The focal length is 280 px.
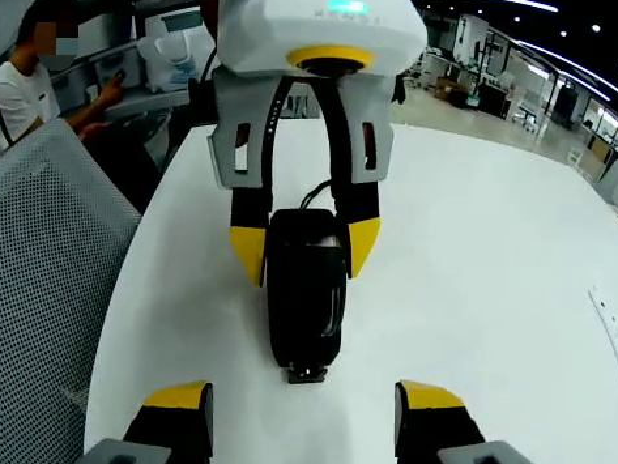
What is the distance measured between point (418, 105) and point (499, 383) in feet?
12.803

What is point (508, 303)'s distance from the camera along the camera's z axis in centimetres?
21.7

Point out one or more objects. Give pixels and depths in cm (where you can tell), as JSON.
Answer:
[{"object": "person", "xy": [15, 89]}, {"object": "tape measure", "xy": [303, 286], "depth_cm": 14.2}]

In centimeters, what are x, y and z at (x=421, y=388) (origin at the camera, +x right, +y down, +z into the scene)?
(4.2, 5.7, 8.4)

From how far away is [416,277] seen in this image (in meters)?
0.237

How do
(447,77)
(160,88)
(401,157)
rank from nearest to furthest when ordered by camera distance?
(401,157), (160,88), (447,77)

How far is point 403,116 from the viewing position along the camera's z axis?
280.1cm

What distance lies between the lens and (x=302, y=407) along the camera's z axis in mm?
153

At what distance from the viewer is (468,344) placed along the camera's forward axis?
18.7 centimetres

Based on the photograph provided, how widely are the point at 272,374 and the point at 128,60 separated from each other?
1376 millimetres

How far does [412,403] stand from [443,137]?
56.0cm

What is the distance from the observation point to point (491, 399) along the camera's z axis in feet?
0.493

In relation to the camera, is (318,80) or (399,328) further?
(399,328)

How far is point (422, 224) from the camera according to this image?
29.4 centimetres

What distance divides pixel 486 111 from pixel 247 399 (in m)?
5.193

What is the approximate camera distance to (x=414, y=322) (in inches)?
7.99

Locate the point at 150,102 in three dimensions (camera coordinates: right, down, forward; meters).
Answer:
(-0.562, -0.482, 0.802)

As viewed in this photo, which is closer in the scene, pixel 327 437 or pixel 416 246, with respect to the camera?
pixel 327 437
